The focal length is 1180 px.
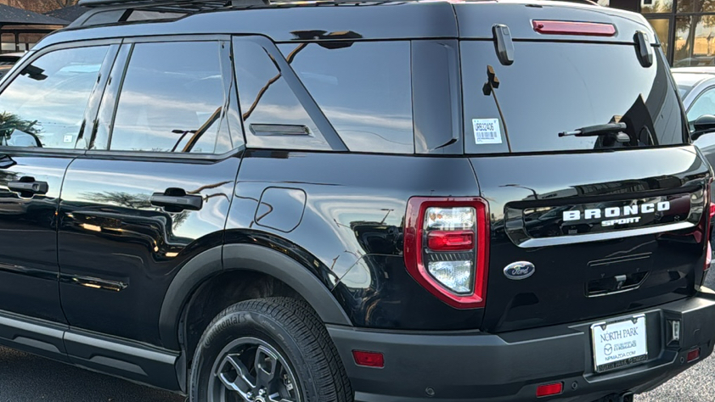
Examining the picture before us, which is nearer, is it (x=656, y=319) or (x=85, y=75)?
(x=656, y=319)

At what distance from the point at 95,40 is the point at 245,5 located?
84 cm

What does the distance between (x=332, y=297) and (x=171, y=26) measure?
1.53 m

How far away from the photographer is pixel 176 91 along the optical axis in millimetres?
4823

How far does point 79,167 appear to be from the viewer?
504 cm

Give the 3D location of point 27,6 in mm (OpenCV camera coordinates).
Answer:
(-14082, -8321, 50195)

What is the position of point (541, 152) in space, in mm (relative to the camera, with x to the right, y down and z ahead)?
(639, -169, 4177)

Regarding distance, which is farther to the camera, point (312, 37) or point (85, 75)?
point (85, 75)

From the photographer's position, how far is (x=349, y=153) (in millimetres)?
4137

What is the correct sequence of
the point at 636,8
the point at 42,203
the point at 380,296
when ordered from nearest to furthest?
the point at 380,296 → the point at 42,203 → the point at 636,8

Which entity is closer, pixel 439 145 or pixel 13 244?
pixel 439 145

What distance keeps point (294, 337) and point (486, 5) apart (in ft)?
4.41

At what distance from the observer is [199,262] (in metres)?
4.45

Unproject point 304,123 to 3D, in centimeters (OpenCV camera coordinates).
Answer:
(-19, -28, 431)

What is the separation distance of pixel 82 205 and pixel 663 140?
2391 millimetres

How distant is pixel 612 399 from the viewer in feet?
14.6

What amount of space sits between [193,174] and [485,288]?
130cm

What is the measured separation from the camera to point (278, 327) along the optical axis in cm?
419

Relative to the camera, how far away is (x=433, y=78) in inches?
158

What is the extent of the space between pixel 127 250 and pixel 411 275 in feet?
4.61

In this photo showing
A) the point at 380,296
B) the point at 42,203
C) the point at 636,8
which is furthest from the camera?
the point at 636,8

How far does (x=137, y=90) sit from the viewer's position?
498cm

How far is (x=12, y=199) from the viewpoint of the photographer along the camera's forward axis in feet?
17.5
